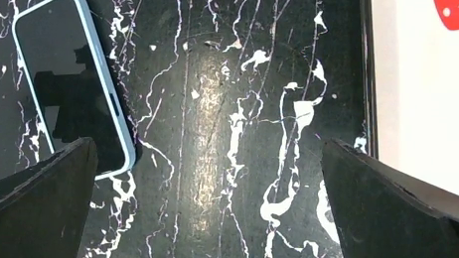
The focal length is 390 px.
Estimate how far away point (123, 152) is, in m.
0.303
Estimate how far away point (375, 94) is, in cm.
23.2
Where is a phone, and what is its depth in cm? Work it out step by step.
Location: (60, 51)
Edges: (43, 1), (101, 178)
Size in the image = sqrt((101 - 43)^2 + (178 - 1)^2) = 186 px
Actual size ≈ 15.0 cm
Distance = focal length * actual size / size in the image = 390 * 15.0 / 186 = 31.5 cm
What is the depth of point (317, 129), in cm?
26.2
